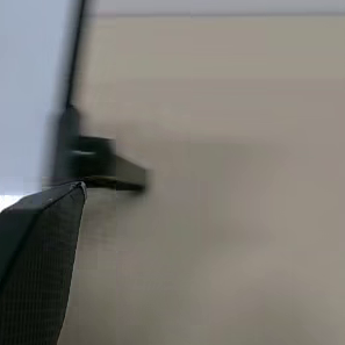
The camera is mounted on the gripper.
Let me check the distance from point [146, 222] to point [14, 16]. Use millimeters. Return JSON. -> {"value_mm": 123}
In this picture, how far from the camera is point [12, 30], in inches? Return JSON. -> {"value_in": 6.8}
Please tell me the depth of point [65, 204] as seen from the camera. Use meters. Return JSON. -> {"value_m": 0.089}
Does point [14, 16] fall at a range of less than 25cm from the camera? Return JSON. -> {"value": true}
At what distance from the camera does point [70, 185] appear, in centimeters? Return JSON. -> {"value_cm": 10.1}
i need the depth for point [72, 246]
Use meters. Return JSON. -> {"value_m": 0.095}
